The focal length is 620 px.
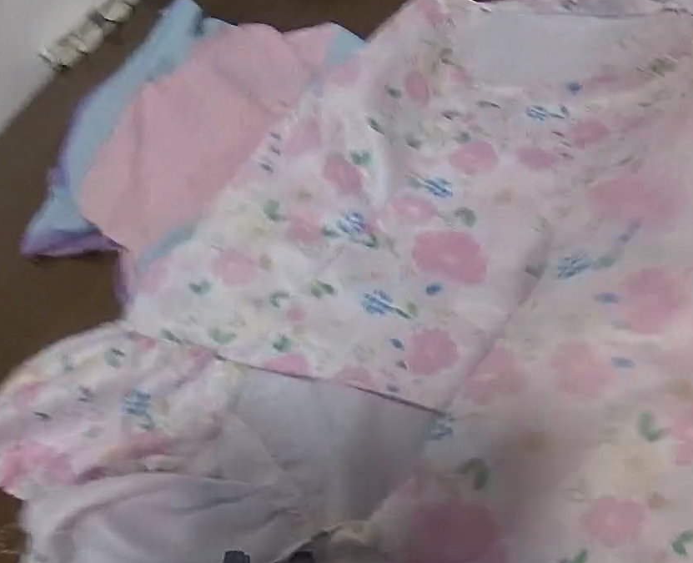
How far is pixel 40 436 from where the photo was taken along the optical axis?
0.209 metres

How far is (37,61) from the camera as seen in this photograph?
0.554 meters

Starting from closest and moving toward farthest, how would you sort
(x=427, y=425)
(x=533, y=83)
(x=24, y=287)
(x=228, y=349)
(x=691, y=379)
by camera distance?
1. (x=691, y=379)
2. (x=427, y=425)
3. (x=228, y=349)
4. (x=533, y=83)
5. (x=24, y=287)

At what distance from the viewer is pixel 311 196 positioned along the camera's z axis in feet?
0.769

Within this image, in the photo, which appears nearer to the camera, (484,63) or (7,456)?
(7,456)

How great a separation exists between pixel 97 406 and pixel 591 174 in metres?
0.203

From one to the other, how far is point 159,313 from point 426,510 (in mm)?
121

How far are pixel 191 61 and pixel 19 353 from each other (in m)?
0.204

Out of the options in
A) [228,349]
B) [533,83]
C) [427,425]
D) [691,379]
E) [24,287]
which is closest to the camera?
[691,379]

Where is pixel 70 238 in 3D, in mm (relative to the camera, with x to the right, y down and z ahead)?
(-158, -30, 338)

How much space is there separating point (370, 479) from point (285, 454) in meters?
0.030

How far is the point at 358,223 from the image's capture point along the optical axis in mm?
235

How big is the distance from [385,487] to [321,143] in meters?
0.132

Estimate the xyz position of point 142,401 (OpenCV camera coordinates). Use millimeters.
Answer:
(-72, 41, 209)

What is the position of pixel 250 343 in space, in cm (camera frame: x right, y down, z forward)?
(-3.4, 2.1, 21.6)

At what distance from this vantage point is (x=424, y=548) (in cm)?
15.6

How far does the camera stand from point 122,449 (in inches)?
7.86

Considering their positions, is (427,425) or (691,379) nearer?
(691,379)

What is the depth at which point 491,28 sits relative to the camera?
0.911 ft

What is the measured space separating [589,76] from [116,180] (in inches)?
9.38

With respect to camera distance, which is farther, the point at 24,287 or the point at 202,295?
the point at 24,287

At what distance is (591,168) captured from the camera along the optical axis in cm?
22.2

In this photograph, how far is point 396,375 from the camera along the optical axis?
201 millimetres
